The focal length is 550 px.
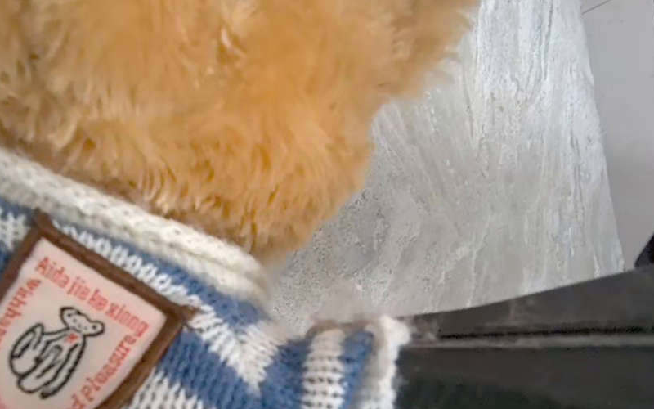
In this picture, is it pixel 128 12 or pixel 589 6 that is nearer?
pixel 128 12

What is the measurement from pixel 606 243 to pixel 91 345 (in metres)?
0.61

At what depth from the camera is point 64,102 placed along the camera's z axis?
0.329 ft

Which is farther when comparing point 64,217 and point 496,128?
point 496,128

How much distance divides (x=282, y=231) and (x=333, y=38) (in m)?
0.04

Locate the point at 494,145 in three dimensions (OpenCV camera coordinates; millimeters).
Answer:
(123, -37, 468)

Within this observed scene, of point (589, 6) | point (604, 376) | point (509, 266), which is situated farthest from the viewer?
point (589, 6)

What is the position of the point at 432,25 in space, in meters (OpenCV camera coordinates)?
(0.024, -0.039, 0.152)

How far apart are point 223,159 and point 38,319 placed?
47 millimetres

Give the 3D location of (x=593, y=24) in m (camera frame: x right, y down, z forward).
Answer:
(0.282, -0.174, 0.712)

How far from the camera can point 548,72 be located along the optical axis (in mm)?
572

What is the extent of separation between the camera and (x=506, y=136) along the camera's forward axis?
0.48 meters

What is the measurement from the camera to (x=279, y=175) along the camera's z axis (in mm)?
122

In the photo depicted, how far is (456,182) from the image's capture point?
417mm

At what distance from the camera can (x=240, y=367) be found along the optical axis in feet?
0.30

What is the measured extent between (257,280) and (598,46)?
2.252 ft

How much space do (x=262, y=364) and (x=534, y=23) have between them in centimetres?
53.0

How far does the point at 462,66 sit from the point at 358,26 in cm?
33.4

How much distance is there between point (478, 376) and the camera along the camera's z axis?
0.10 metres

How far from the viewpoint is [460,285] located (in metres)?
0.39

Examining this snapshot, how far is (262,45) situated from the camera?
0.387 feet

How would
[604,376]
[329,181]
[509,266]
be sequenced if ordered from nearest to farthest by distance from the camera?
[604,376]
[329,181]
[509,266]

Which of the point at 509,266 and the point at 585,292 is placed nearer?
the point at 585,292
